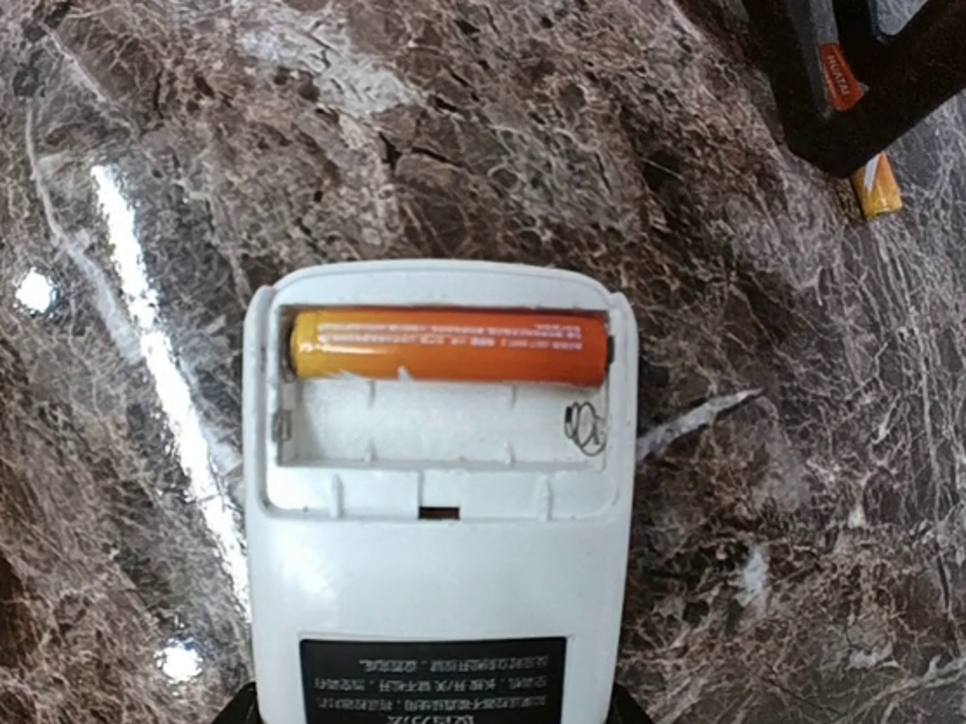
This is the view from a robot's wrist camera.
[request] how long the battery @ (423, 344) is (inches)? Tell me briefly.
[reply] Looks like 1.7 inches.
